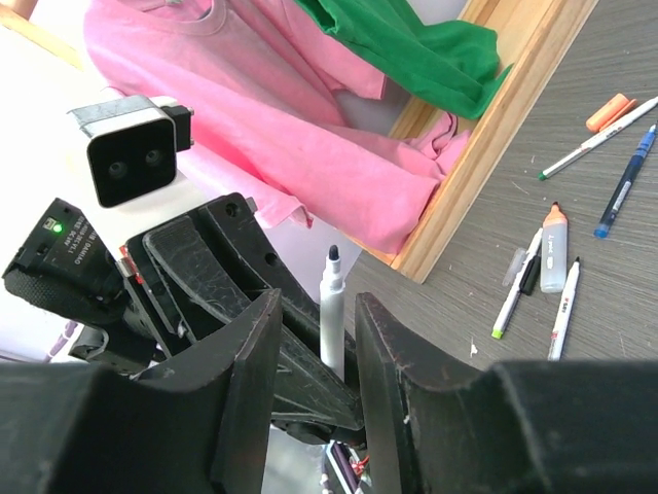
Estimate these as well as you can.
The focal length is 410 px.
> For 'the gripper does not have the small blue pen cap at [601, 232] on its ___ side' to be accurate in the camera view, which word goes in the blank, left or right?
Left
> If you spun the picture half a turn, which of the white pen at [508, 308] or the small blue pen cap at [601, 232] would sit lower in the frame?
The small blue pen cap
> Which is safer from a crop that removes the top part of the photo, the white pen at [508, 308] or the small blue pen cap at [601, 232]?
The white pen
